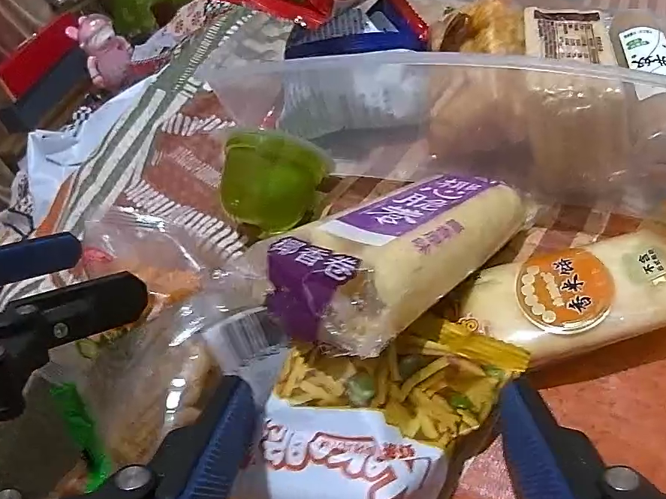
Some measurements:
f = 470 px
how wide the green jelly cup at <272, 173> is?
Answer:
Approx. 1.8 inches
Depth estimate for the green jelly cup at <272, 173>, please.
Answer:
Approx. 7.8 inches
